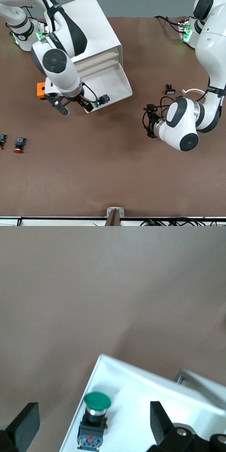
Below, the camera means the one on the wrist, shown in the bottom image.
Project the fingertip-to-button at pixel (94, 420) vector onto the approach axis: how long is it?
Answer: 0.082 m.
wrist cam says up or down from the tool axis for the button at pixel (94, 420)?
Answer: Down.
